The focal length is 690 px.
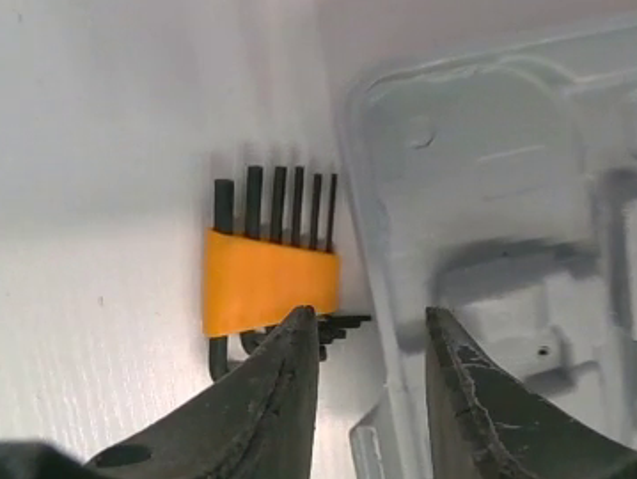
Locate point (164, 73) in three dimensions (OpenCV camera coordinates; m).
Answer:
(-0.037, -0.041, 0.173)

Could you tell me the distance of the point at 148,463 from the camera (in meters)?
0.073

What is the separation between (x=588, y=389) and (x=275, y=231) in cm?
10.5

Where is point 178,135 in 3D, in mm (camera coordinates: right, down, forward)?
(-35, -26, 177)

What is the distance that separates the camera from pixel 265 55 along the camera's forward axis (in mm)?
175

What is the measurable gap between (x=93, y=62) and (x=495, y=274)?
11.8 centimetres

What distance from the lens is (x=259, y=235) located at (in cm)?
18.5

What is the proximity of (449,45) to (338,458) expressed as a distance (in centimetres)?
12.5

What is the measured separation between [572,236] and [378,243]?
59 millimetres

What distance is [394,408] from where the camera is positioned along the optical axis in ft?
0.633

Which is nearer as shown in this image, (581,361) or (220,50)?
(220,50)

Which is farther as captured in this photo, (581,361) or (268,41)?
(581,361)

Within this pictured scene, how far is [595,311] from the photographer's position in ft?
0.643

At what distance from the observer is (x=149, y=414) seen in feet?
0.647

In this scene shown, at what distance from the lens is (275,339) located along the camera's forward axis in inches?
4.96

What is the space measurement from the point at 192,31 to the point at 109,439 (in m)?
0.113

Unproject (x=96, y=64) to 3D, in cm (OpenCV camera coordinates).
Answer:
(-5.3, -4.2, 17.0)

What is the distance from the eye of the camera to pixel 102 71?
17.1 centimetres

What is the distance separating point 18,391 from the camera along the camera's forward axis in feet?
0.624

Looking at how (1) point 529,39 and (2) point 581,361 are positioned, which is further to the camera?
(2) point 581,361

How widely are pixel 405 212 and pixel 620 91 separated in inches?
2.72
